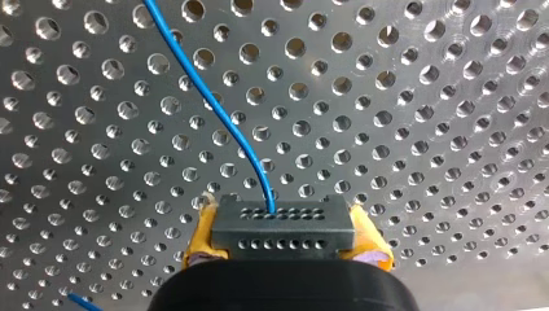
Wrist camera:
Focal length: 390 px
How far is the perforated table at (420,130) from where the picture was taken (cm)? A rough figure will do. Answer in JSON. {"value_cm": 20}
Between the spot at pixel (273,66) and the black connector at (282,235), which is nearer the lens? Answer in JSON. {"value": "black connector at (282,235)"}
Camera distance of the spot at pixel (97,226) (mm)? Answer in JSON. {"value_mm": 222}
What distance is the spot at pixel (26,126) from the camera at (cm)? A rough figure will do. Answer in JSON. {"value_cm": 18}
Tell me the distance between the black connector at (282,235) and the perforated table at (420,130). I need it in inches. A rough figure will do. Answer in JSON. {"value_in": 5}
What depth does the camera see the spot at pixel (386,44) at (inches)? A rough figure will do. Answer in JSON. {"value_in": 7}
